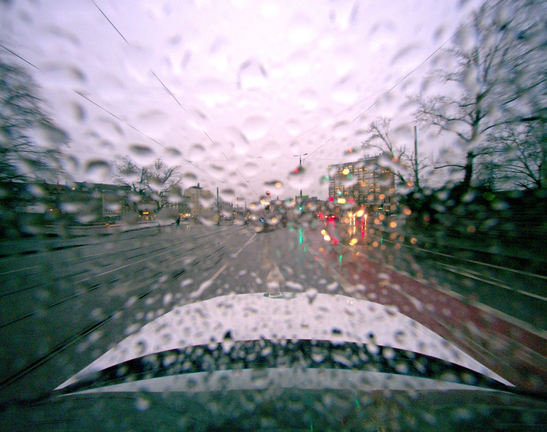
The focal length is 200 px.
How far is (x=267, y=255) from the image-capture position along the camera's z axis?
18.6 m

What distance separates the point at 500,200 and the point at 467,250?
3771 mm

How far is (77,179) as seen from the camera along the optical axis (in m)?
22.7

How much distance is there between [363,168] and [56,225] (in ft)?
124

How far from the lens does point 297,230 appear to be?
18804 millimetres

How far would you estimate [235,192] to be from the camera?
2306 cm

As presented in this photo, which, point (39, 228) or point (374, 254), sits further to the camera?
point (39, 228)

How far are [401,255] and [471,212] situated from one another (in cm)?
798

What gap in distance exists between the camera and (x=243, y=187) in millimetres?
22918

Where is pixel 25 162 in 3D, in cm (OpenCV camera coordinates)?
(-3061, -628, 2482)

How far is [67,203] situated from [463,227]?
35.6 metres

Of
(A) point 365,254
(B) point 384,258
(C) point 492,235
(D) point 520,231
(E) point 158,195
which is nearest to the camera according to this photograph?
(B) point 384,258

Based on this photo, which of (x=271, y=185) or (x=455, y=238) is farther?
(x=271, y=185)

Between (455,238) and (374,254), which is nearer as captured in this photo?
(374,254)

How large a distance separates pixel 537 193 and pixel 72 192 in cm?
3643

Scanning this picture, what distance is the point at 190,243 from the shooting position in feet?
41.2

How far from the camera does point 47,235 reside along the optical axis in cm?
2163

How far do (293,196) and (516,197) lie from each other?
16.6 meters

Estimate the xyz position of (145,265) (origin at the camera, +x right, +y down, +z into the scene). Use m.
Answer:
(-4.35, 1.67, 6.76)

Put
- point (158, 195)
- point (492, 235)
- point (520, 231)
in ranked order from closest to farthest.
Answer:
point (520, 231) → point (492, 235) → point (158, 195)

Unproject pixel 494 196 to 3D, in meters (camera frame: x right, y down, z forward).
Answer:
(11.18, -0.94, 10.52)

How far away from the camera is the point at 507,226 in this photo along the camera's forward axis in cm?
1005

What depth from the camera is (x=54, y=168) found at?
25907mm
